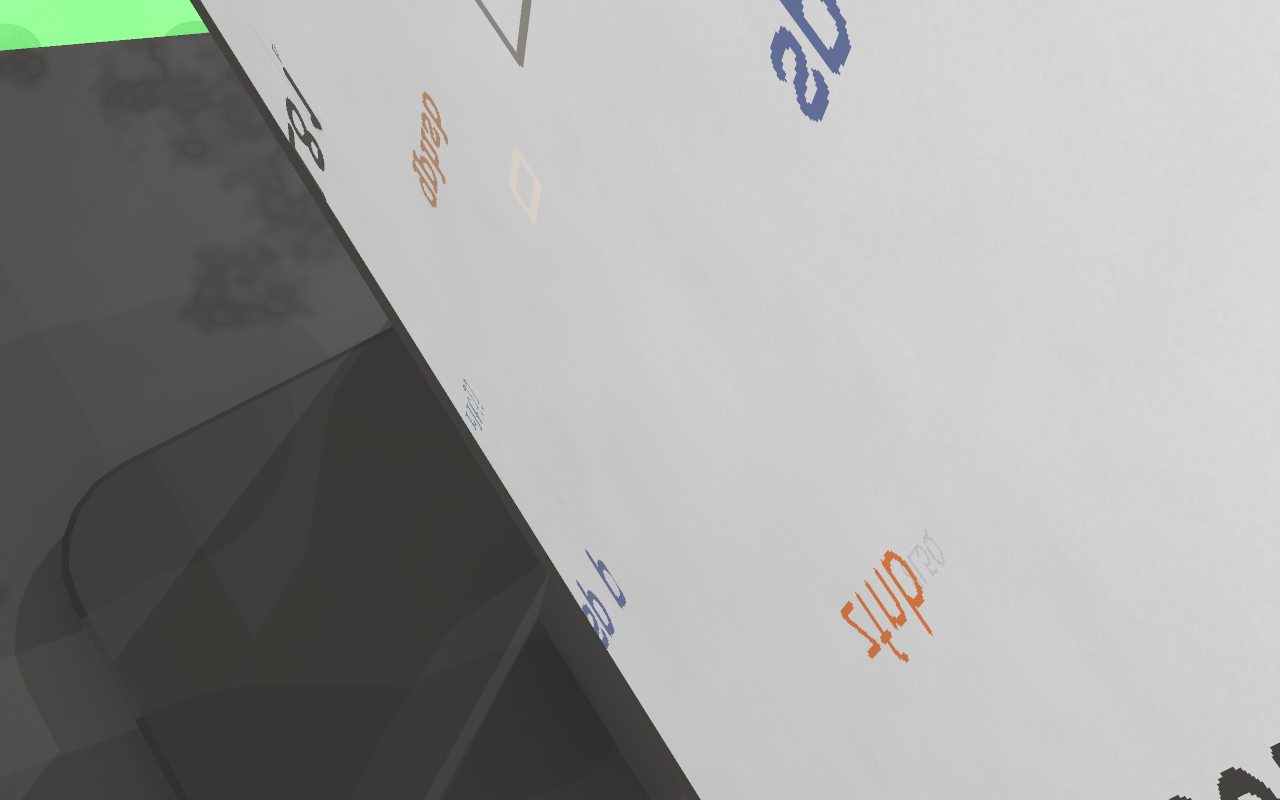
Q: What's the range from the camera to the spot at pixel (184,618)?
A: about 0.446 m
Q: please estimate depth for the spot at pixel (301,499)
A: about 0.461 m
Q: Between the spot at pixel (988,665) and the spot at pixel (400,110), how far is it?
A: about 0.149 m
